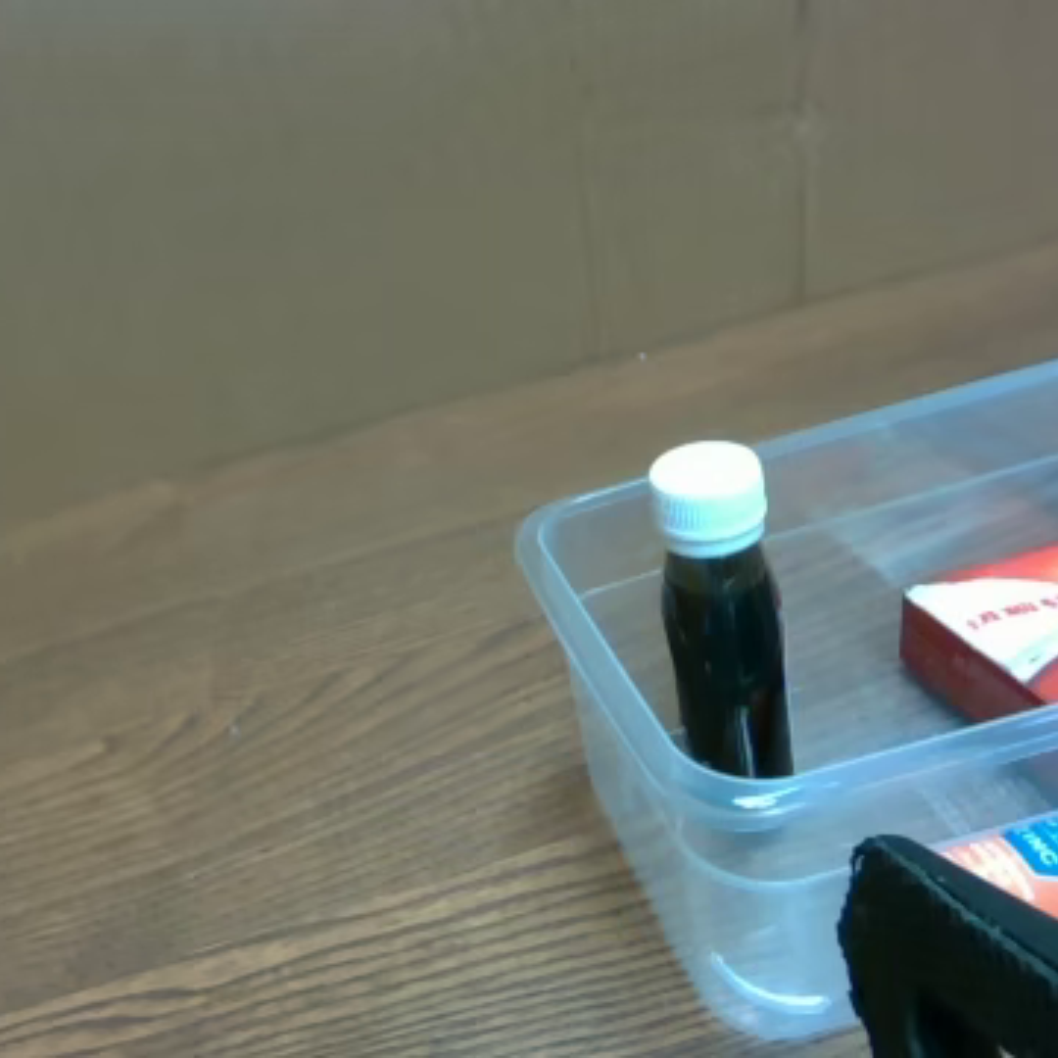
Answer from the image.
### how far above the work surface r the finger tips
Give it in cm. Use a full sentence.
The tool tip's height over the work surface is 17.1 cm.

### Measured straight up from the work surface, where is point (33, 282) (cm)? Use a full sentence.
Point (33, 282) is 14.0 cm above the work surface.

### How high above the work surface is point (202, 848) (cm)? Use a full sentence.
Point (202, 848) is 0.0 cm above the work surface.

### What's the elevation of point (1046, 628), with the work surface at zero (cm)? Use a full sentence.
Relative to the work surface, the height of point (1046, 628) is 3.6 cm.

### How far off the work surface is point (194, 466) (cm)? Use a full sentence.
Relative to the work surface, the height of point (194, 466) is 0.0 cm.

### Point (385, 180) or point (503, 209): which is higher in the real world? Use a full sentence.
The one that's higher is point (385, 180).

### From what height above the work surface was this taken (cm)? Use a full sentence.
The camera is 24.7 cm above the work surface.

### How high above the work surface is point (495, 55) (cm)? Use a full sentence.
Point (495, 55) is 19.7 cm above the work surface.

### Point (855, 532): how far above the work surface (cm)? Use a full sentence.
Relative to the work surface, the height of point (855, 532) is 6.7 cm.

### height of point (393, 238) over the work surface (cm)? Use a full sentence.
Relative to the work surface, the height of point (393, 238) is 11.2 cm.

